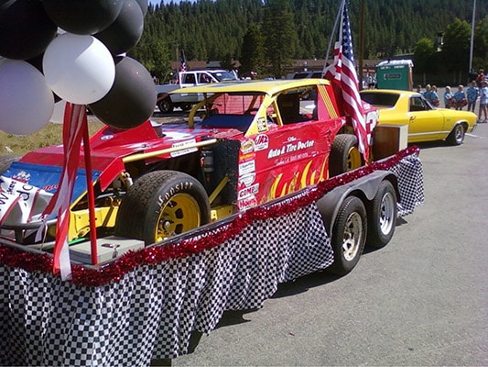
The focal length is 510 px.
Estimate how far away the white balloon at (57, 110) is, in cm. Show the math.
Endpoints: (60, 100), (56, 124)
Actual size ≈ 15.4 cm
Size in the image = √((60 − 56)² + (124 − 100)²) = 24 px
Depth = focal length × actual size ÷ size in the image = 510 × 15.4 ÷ 24 = 327.2 cm
